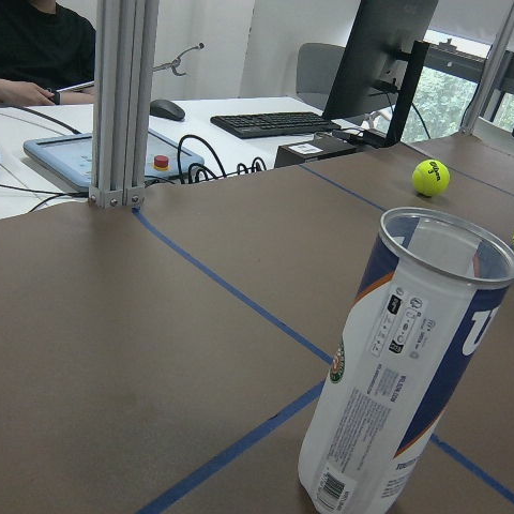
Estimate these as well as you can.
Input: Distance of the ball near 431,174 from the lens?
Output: That's 0.930 m.
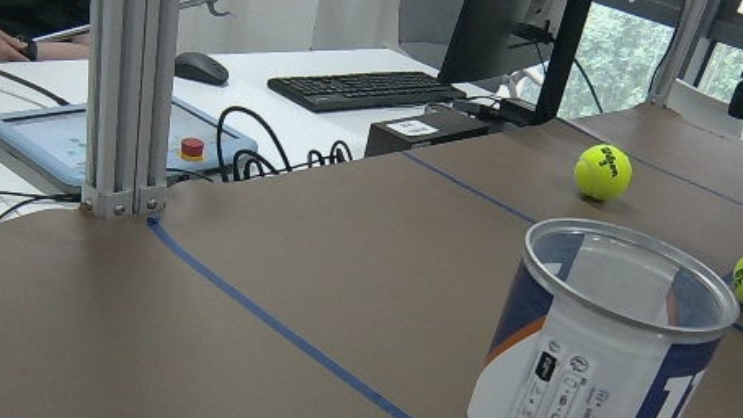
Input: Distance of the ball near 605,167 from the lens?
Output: That's 0.930 m.
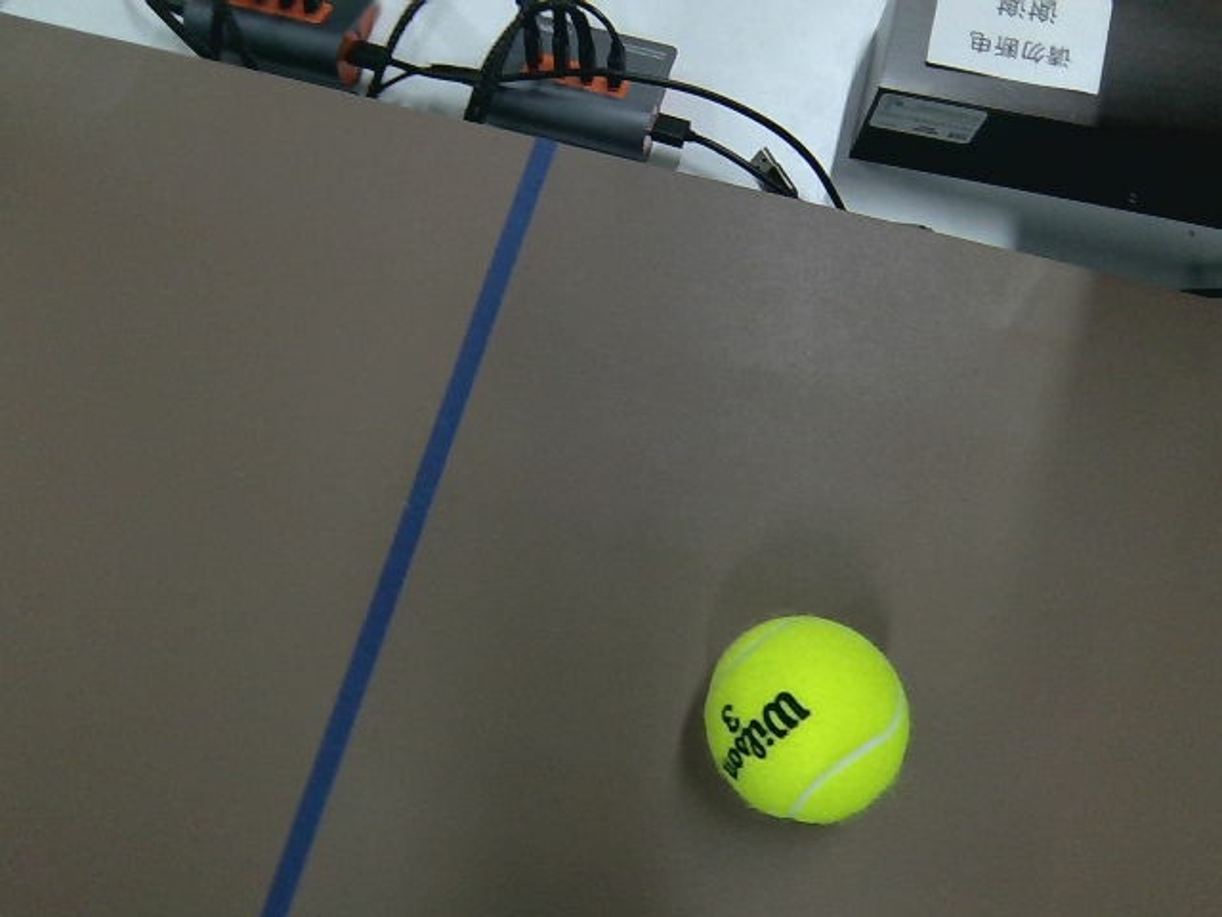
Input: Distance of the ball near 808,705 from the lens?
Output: That's 0.276 m.
